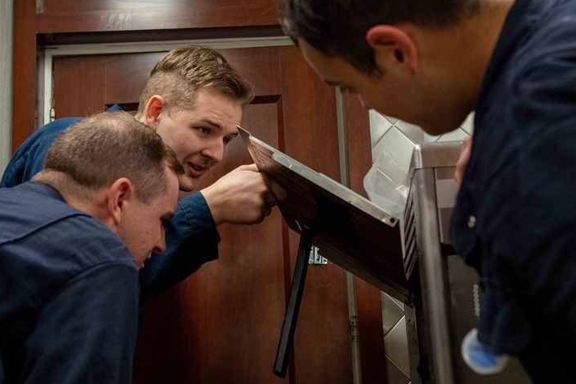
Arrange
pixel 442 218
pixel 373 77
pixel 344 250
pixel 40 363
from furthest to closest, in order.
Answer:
pixel 344 250 → pixel 442 218 → pixel 40 363 → pixel 373 77

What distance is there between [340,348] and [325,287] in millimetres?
166

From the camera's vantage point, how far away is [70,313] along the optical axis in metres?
0.84

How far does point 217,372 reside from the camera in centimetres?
192

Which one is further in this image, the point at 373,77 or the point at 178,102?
the point at 178,102

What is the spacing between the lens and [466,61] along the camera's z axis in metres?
0.63

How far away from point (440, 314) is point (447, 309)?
0.01m

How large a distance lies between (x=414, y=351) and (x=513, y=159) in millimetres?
1166

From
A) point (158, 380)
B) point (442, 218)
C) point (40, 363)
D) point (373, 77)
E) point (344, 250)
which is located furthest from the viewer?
point (158, 380)

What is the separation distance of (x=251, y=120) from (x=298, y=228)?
20.0 inches

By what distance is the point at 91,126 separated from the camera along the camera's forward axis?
3.71ft

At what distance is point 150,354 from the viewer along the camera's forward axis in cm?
192

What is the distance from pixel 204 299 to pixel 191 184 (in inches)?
18.5

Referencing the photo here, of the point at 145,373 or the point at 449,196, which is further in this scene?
the point at 145,373

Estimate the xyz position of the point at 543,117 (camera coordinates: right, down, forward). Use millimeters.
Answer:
(173, -51, 490)

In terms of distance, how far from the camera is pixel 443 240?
1017mm

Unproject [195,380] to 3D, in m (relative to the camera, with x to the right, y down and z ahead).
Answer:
(-0.25, 0.51, 1.91)

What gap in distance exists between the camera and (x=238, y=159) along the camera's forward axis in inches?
78.0

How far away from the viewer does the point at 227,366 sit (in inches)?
75.5

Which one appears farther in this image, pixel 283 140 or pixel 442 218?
pixel 283 140

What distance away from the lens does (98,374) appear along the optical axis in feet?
2.79

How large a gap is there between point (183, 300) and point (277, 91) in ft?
2.12

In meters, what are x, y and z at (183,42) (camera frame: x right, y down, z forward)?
(-0.31, -0.44, 2.05)
